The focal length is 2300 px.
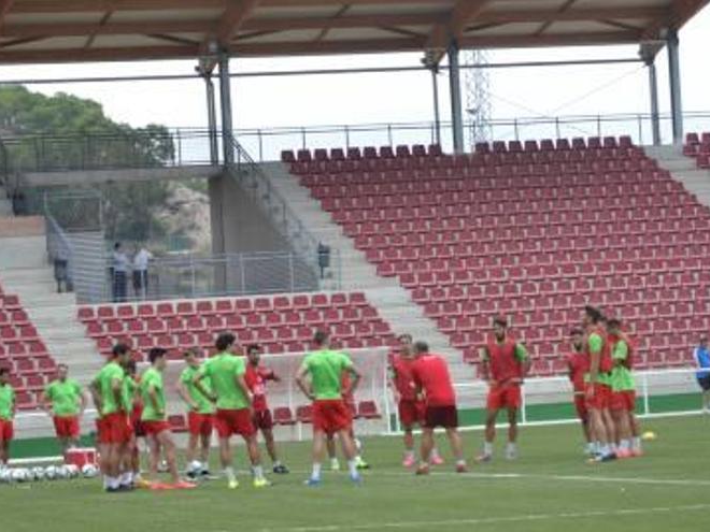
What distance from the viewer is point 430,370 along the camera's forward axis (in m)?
27.7

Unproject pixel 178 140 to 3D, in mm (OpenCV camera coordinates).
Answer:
(-4335, -3083, 56400)

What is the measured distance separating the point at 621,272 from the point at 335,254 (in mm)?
6799

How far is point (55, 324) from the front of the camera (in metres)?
49.2

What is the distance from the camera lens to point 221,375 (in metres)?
27.9

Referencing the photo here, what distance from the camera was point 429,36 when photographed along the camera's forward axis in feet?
189

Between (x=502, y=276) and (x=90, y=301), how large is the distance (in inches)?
379

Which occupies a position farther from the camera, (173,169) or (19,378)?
(173,169)

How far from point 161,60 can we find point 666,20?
1293cm

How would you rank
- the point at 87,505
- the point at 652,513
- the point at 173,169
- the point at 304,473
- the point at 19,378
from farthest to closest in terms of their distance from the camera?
the point at 173,169, the point at 19,378, the point at 304,473, the point at 87,505, the point at 652,513

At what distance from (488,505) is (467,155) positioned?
3702cm

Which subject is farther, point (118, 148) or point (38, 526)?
point (118, 148)

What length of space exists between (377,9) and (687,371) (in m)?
14.2

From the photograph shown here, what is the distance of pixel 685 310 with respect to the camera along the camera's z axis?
53.3 metres

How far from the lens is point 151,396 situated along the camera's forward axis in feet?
92.6

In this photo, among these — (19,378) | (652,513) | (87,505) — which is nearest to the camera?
(652,513)

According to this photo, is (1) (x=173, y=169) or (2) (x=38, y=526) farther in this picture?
(1) (x=173, y=169)

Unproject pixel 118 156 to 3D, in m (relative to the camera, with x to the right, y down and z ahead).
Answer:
(-5.80, -2.69, 56.53)

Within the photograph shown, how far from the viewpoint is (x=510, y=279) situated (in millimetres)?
53824

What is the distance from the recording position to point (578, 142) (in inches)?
2378

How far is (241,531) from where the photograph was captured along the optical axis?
20428mm

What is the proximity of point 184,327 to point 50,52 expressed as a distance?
9501 millimetres

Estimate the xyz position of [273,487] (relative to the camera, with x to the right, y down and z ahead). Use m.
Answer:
(-0.95, 2.59, 26.90)
